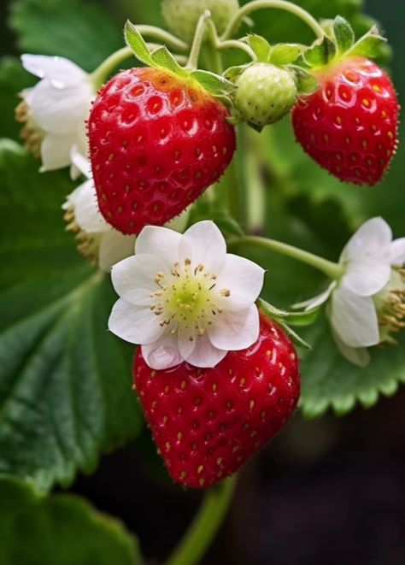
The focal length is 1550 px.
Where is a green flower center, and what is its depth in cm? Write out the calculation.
Pixel: (187, 298)
Edge pixels: (173, 265), (203, 333)
Size in the image = sqrt((203 - 173)^2 + (333 - 265)^2) = 74 px
Physical size: about 1.3 cm
Depth = focal length * physical size / size in the image = 1550 * 1.3 / 74 = 27.2 cm
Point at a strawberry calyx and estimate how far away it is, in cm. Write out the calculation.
Pixel: (173, 66)
Edge pixels: (124, 34), (229, 93)
Size in the image = sqrt((229 - 124)^2 + (93 - 34)^2) = 120 px
Physical size: about 2.1 cm
Depth = focal length * physical size / size in the image = 1550 * 2.1 / 120 = 27.1 cm
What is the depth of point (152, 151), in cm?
26.3
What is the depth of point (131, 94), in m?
0.266
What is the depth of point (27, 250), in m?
0.359
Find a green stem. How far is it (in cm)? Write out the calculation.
Pixel: (290, 253)
Edge pixels: (229, 239), (343, 270)
Size in the image = sqrt((343 - 229)^2 + (270 - 239)^2) = 118 px
Physical size: about 2.2 cm
Depth = focal length * physical size / size in the image = 1550 * 2.2 / 118 = 28.9 cm
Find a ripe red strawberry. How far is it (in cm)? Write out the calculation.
Pixel: (220, 407)
Edge pixels: (157, 444), (296, 359)
Size in the image = sqrt((296 - 157)^2 + (444 - 359)^2) = 163 px
Physical size: about 2.9 cm
Depth = focal length * physical size / size in the image = 1550 * 2.9 / 163 = 27.6 cm
